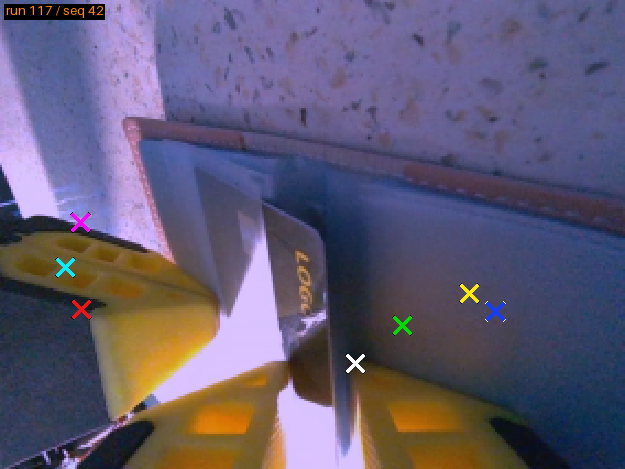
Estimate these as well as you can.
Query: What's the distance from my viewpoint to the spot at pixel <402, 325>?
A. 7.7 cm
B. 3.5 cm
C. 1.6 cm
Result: A
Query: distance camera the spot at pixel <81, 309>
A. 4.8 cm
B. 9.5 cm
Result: B
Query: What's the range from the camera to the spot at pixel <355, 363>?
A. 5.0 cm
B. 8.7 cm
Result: B
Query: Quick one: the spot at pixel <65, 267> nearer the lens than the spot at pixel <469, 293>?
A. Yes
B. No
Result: B
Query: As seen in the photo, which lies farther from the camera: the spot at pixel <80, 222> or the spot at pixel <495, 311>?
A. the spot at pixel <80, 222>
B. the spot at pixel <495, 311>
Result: A
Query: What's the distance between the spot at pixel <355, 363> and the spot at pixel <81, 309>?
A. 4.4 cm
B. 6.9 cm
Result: B
